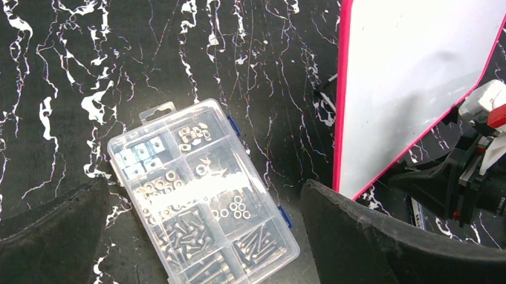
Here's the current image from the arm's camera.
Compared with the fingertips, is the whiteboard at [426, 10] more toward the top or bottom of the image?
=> top
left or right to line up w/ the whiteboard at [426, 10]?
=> right
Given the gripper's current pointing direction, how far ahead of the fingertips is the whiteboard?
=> 19.8 cm
